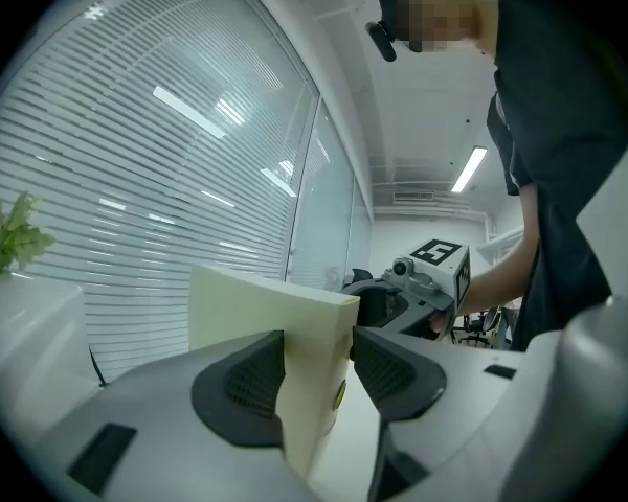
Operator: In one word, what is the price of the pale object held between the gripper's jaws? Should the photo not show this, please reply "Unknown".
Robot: Unknown
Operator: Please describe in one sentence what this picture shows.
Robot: A gripper holds a pale, cream-coloured object between its dark jaws in a bright room with slatted blinds, while a person in dark clothing stands at the right beside a second gripping device.
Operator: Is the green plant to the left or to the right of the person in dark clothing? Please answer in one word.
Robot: Left
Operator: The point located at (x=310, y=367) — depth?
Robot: About 10.6 cm
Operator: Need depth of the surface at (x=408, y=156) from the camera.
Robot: About 247.3 cm
